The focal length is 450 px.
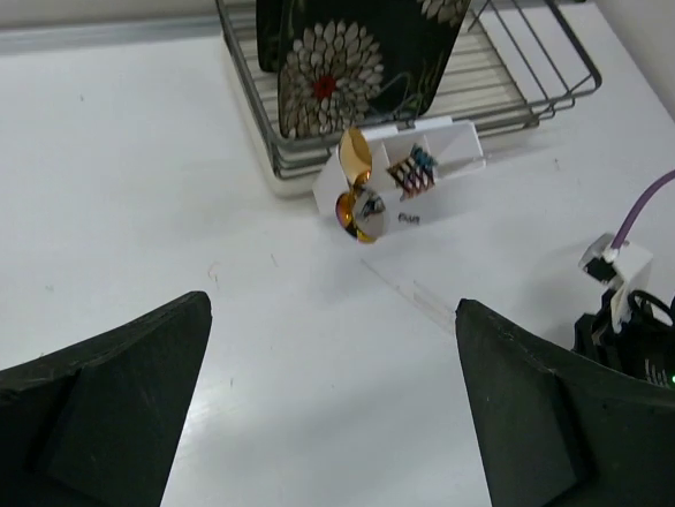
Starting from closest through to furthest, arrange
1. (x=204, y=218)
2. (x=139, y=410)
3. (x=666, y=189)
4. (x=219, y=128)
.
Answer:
1. (x=139, y=410)
2. (x=204, y=218)
3. (x=219, y=128)
4. (x=666, y=189)

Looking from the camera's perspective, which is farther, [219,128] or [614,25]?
[614,25]

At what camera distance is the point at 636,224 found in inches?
24.61

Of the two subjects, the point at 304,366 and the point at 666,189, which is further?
the point at 666,189

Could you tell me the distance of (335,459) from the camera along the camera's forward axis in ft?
1.44

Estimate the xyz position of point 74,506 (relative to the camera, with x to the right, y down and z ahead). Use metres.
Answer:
(-0.047, 0.046, 0.082)

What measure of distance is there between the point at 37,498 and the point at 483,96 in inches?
25.81

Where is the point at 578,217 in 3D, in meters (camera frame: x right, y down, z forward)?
(0.338, -0.051, 0.621)

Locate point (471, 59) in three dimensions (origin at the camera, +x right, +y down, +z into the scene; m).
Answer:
(0.192, -0.278, 0.639)

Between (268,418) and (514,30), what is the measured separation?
27.69 inches

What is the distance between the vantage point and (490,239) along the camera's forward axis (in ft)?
1.88

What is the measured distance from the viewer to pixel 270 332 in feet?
1.54

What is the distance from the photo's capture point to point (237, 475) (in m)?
0.41

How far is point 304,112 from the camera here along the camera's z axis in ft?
1.58

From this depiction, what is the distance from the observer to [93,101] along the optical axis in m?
0.52

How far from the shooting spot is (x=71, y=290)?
0.44 meters

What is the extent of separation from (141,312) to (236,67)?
27.6 cm

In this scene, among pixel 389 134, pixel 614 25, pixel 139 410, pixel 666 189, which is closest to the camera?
pixel 139 410

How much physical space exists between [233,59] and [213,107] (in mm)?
72

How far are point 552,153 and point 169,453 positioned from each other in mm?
673

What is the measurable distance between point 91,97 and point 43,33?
0.333 ft

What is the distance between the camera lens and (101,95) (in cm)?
52.0

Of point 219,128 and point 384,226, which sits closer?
point 384,226
